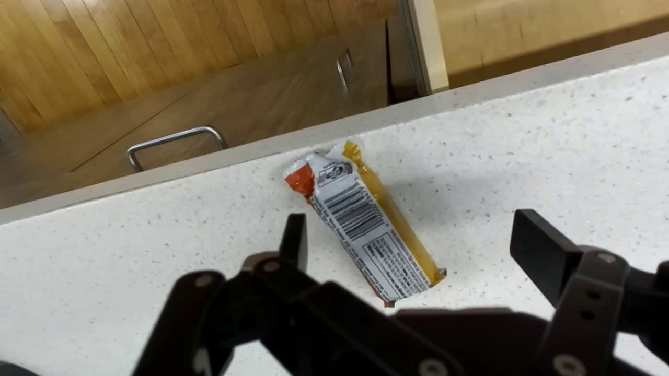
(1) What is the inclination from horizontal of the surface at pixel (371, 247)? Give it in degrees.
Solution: 12°
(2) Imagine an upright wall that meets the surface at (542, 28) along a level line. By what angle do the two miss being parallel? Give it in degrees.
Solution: 89°
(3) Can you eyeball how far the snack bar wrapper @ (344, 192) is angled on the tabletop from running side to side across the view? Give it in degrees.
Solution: 57°
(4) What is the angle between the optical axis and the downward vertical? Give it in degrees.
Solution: 31°
